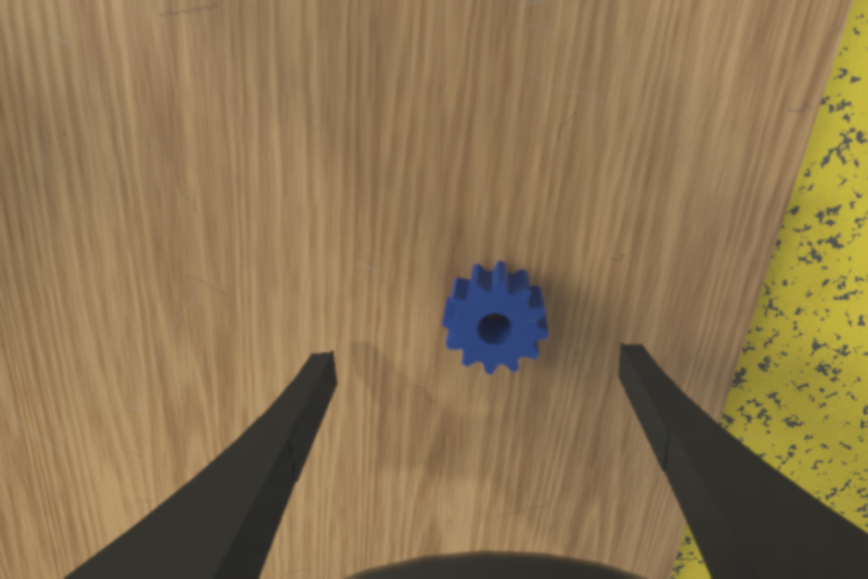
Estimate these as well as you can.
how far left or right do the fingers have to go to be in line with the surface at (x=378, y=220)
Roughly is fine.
Left by 3 centimetres.
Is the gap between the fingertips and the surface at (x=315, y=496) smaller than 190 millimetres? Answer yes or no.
Yes.
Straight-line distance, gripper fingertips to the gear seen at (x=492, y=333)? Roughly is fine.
Approx. 1 centimetre.
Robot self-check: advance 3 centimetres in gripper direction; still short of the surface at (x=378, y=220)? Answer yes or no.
No.
